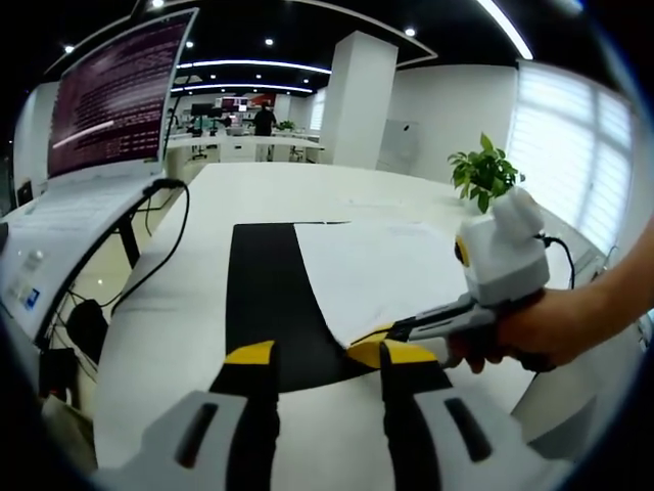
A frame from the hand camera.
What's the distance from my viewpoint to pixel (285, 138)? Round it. 275 cm.
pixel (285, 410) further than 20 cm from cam No.
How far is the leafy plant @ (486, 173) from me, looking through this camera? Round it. 73 cm.
